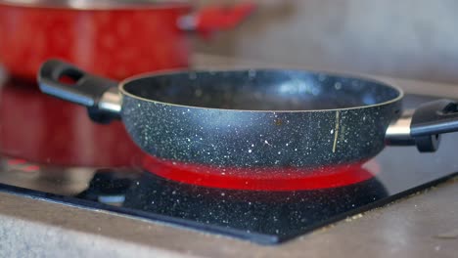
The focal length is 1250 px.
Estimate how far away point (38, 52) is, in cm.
136.9
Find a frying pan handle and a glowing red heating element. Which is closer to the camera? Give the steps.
Frying pan handle: pixel (80, 89), depth ~ 108.5 cm
Glowing red heating element: pixel (262, 176), depth ~ 96.1 cm
Comparison: 96.1 < 108.5
Closer to the camera: glowing red heating element
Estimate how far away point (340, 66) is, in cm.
149.8
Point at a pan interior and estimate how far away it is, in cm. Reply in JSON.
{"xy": [260, 89], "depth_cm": 117.8}
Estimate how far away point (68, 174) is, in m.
1.004
